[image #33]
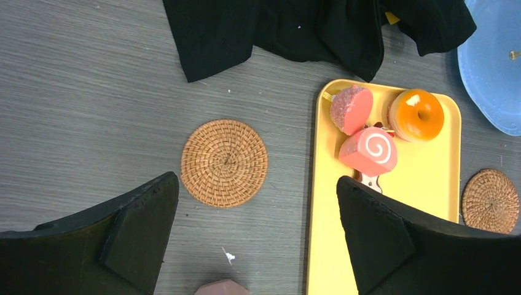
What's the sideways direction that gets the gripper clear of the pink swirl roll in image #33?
Left
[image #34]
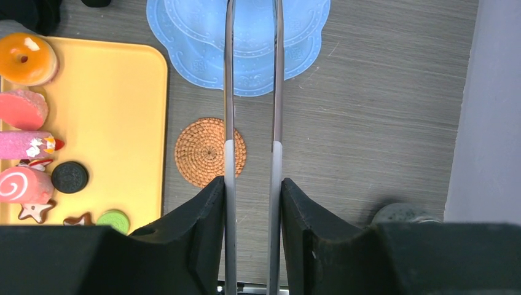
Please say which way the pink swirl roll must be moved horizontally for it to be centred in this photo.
Right
